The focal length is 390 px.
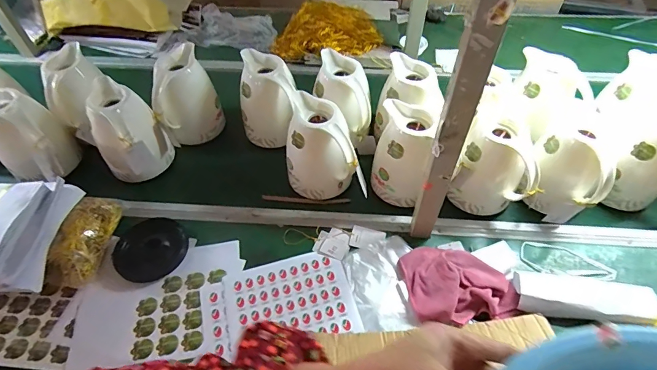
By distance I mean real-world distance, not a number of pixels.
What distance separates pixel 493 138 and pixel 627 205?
39.1 cm

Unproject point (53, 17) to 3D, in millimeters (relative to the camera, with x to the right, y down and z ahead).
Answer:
(-733, -446, 1035)

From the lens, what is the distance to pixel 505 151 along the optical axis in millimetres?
751

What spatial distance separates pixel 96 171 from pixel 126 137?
228 mm

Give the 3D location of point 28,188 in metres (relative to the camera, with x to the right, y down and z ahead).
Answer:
(-0.553, 0.006, 0.715)

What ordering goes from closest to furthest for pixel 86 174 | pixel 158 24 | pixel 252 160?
pixel 86 174, pixel 252 160, pixel 158 24

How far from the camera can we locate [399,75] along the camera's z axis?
895mm

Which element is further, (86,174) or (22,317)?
(86,174)

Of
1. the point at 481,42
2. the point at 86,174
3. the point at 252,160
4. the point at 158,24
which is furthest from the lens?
the point at 158,24

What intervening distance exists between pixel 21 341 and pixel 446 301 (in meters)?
0.769

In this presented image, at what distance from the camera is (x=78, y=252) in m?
0.730

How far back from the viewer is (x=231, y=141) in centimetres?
103.4

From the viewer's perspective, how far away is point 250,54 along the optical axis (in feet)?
2.965

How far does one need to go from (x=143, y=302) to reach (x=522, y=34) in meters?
1.420

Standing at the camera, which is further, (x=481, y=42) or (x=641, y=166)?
(x=641, y=166)

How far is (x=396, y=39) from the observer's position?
4.367ft

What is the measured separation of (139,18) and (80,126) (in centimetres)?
48.3

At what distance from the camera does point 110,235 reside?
80.0 centimetres

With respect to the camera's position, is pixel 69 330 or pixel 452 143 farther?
pixel 69 330

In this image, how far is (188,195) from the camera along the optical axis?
3.354 ft

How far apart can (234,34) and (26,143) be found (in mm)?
696

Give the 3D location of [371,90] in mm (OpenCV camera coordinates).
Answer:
(109, -238, 974)

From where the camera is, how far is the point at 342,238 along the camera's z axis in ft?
2.748
